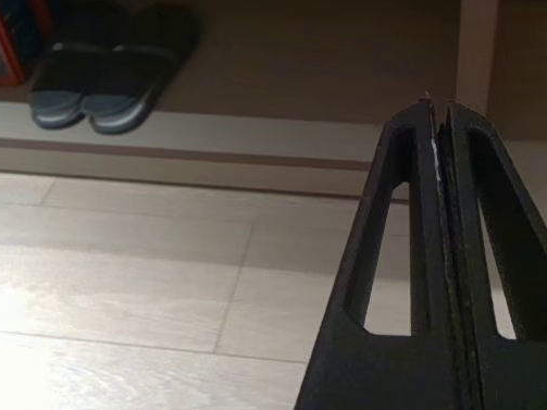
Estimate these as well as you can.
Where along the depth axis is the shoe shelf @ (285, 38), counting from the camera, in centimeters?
Close to 111.9 centimeters.
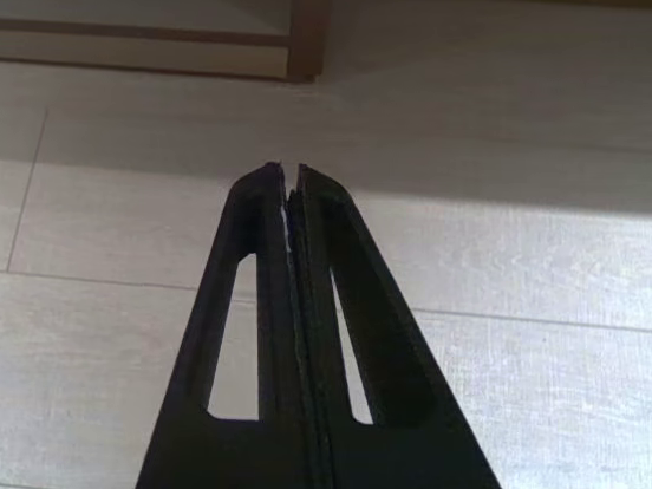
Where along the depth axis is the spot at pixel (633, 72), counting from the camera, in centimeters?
Close to 88.5 centimeters.
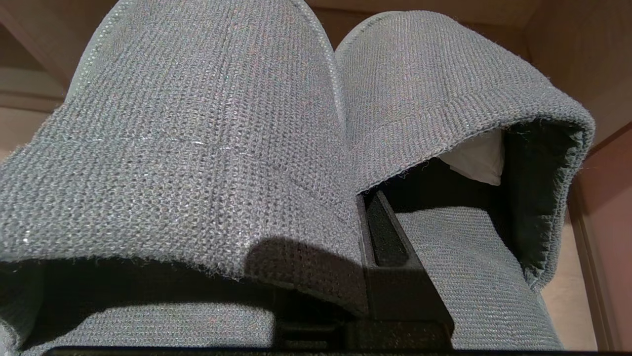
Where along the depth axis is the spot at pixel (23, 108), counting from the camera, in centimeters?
Close to 84.5 centimeters.
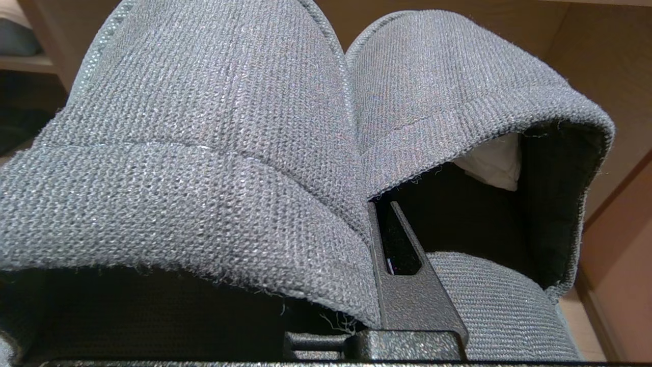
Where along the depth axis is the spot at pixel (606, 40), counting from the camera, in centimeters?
Close to 76.0 centimeters.
